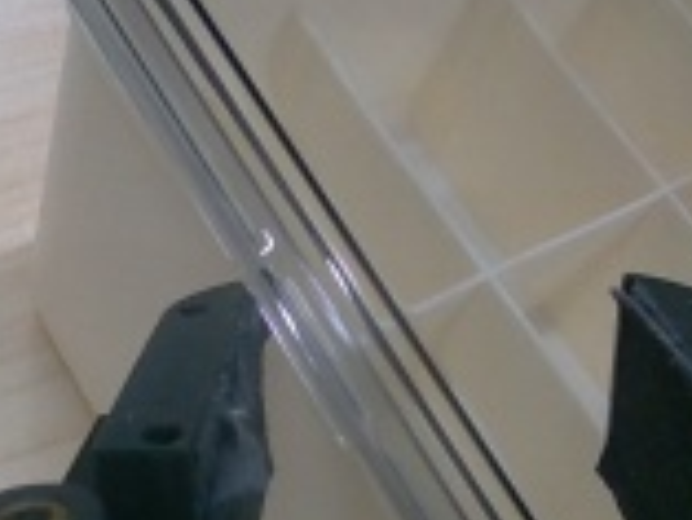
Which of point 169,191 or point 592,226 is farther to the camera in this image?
point 592,226

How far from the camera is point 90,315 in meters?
0.16

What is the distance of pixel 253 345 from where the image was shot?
9.0cm

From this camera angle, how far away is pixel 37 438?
16.9 cm

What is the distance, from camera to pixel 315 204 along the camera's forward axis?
91 mm

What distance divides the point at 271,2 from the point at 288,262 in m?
0.09

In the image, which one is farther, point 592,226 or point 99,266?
point 592,226

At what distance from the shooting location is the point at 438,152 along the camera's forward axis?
21.6 centimetres

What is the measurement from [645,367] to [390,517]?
2.8cm

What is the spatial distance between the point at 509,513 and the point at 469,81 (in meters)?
0.15

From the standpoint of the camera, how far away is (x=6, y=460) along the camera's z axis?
16.4 cm

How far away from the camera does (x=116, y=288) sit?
0.15 metres

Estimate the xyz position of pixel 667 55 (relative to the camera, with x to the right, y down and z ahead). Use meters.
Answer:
(0.082, -0.052, 0.247)

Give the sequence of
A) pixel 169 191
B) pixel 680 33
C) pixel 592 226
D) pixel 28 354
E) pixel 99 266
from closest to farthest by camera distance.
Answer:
pixel 169 191, pixel 99 266, pixel 28 354, pixel 592 226, pixel 680 33

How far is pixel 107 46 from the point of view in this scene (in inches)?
3.74

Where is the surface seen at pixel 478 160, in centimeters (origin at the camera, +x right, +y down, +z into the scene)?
(2.9, -2.2, 21.4)

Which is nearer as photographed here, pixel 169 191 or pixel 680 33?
pixel 169 191

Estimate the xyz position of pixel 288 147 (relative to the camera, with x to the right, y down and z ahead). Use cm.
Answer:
(-0.6, -1.1, 9.4)

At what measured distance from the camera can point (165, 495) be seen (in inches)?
2.77

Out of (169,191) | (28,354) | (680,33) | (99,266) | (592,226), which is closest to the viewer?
(169,191)

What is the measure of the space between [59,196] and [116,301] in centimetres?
2.0

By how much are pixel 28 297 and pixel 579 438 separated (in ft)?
0.35

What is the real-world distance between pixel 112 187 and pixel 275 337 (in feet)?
0.16
